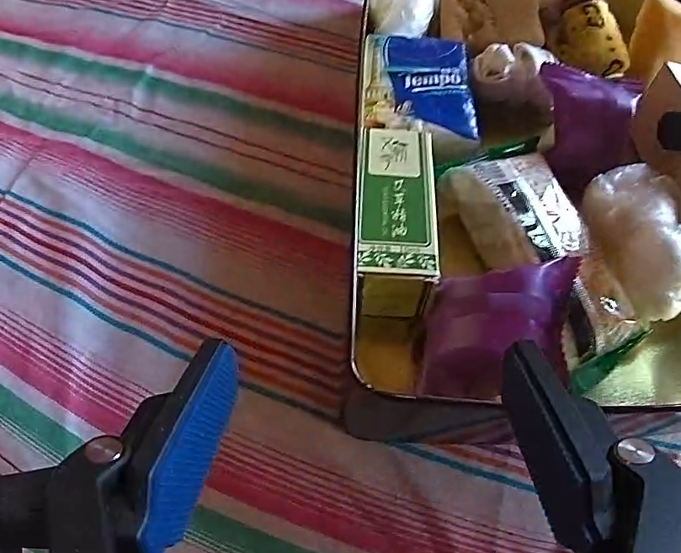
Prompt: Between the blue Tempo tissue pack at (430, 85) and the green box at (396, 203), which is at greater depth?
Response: blue Tempo tissue pack

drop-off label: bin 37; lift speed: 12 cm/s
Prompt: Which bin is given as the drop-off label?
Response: Bin 37

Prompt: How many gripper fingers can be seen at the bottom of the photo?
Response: Two

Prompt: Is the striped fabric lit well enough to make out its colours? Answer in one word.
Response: Yes

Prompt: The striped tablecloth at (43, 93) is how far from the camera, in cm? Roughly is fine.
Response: 25

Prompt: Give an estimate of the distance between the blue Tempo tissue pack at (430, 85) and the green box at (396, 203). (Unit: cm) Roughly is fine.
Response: 8

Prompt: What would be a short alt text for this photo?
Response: Robot gripper beside a tray of assorted packaged items

